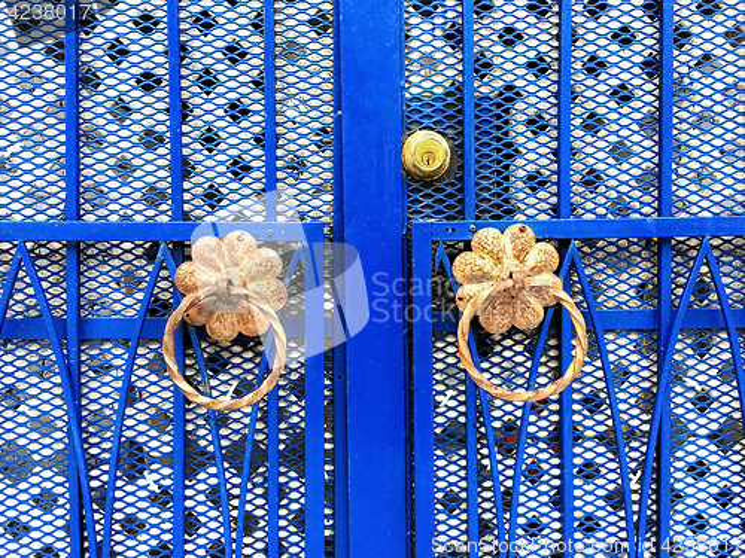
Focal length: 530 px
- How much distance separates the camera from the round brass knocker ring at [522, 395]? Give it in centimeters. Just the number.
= 44.0
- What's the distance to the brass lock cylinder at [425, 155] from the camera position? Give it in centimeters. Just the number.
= 47.5
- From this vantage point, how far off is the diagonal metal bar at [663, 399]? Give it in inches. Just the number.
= 20.0
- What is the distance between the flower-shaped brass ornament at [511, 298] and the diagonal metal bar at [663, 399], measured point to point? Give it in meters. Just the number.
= 0.192
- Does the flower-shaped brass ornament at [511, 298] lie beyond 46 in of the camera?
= No.
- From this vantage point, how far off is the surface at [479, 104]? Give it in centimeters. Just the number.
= 50.8
